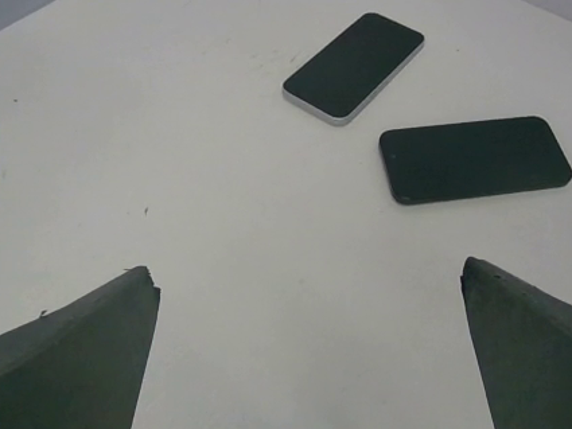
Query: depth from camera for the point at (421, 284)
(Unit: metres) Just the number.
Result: 0.363
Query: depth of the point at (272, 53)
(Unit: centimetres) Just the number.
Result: 50.7
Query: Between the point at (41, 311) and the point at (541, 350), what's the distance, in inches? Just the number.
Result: 13.9
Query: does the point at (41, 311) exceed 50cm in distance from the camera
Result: no
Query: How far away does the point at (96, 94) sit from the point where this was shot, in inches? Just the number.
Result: 19.2
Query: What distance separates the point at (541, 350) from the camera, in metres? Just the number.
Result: 0.096
